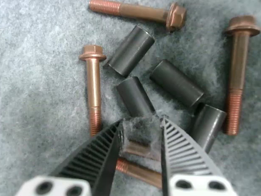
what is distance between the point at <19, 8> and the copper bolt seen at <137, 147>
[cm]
16.1 cm.

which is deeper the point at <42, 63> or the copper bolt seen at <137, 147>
The point at <42, 63>.

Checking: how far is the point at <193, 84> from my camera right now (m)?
0.122 m.

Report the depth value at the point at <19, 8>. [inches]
6.7 in.

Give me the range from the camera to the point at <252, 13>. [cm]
12.5 cm.

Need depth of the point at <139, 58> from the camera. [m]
0.133 m.

